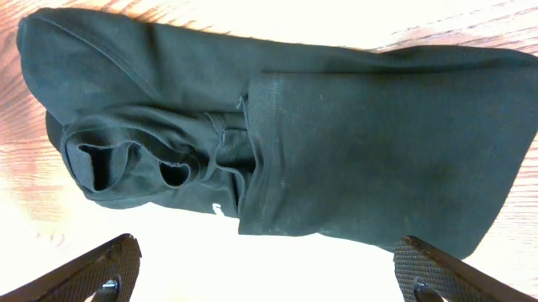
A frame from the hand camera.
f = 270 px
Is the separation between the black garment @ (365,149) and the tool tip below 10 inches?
Yes.
